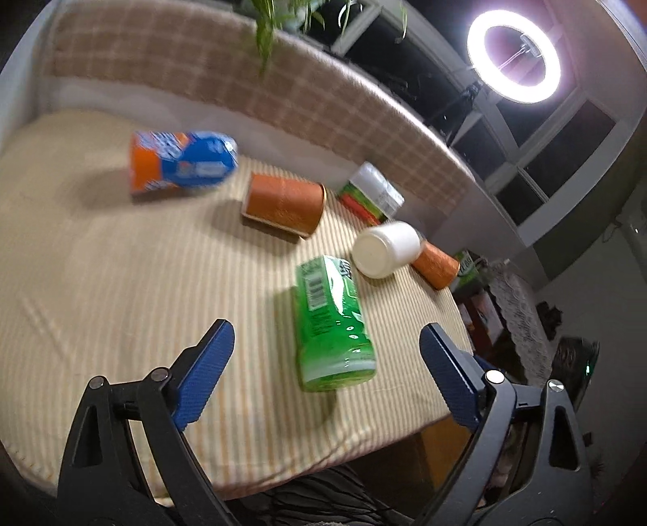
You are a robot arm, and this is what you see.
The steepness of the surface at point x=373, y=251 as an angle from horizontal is 89 deg.
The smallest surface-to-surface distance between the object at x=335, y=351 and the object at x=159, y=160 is 13.0 centimeters.
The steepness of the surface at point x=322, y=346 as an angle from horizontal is 53 deg.
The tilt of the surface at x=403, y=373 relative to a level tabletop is 0 deg.
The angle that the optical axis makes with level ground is 40 deg.
